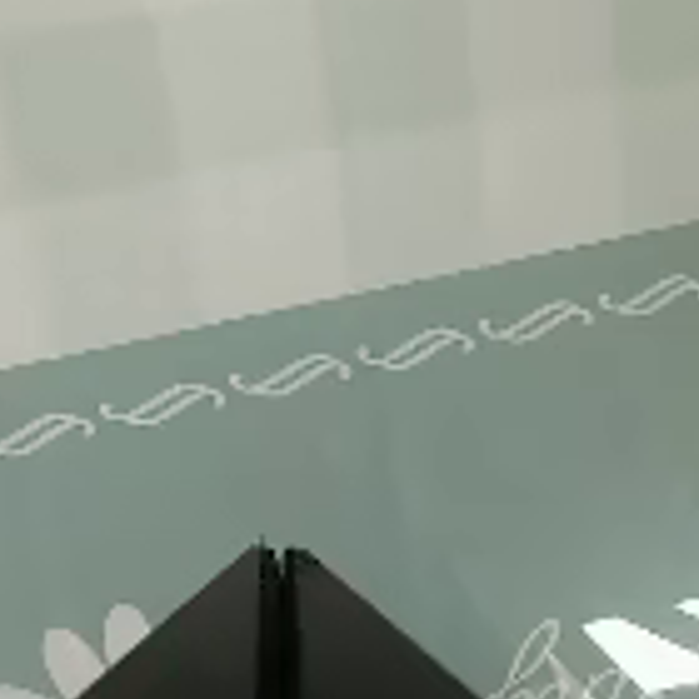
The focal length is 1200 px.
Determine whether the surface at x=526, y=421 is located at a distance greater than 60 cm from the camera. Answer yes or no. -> no
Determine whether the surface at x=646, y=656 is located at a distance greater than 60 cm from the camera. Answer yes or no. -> no
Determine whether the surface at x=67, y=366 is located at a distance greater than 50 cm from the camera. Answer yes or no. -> no
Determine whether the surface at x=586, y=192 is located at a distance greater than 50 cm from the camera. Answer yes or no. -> no
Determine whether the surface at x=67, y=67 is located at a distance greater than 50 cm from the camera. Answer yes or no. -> no
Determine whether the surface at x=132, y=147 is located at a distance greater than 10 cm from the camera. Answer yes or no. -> yes
